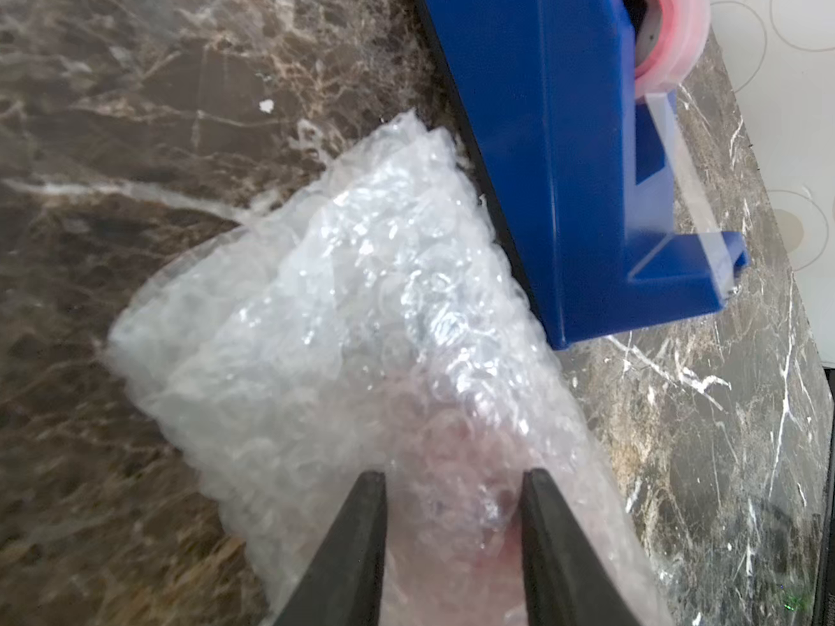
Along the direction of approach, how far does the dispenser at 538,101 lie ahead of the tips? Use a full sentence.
The axial distance from the jaws to the dispenser at 538,101 is 8.8cm.
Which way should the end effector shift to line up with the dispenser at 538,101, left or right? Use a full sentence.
For alignment with the dispenser at 538,101, the direction of travel is right.
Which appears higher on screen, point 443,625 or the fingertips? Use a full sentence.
The fingertips are higher in the picture.
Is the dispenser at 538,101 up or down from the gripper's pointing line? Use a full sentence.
In the tool frame, pointing straight at the dispenser at 538,101 requires the gripper to move up.
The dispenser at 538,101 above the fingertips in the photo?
Yes.
